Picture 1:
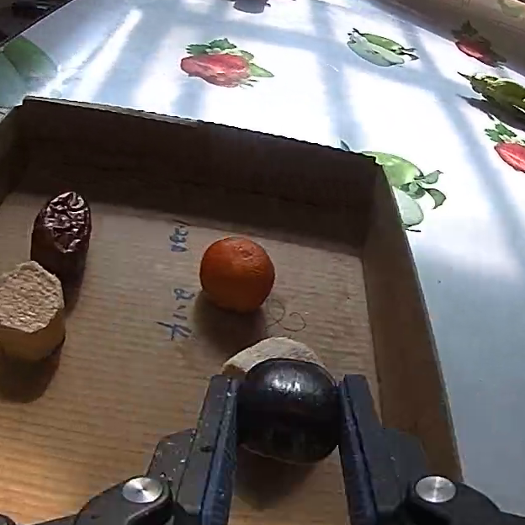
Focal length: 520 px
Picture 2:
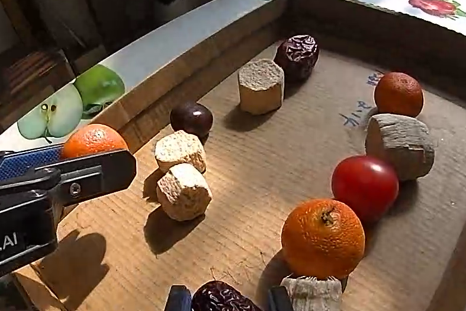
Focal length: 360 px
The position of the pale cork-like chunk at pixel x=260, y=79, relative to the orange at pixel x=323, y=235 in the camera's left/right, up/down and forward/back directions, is 1.5cm left, 8.6cm up and 8.0cm forward.
